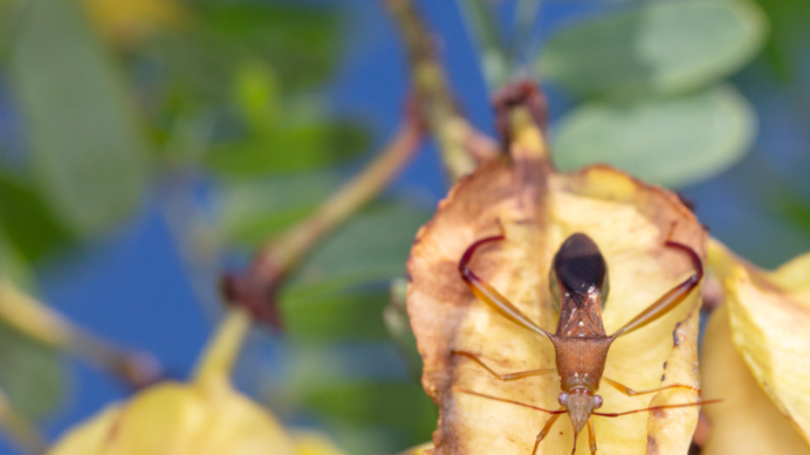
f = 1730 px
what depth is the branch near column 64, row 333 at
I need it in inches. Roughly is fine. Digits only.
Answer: 6
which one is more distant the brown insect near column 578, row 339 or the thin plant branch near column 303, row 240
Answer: thin plant branch
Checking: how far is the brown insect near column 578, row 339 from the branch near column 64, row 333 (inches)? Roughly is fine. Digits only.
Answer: 3
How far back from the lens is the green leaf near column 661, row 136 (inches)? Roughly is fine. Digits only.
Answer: 6
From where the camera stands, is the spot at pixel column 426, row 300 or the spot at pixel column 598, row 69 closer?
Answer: spot at pixel column 426, row 300
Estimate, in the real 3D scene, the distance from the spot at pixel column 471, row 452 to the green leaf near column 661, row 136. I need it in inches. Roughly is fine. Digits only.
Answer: 2
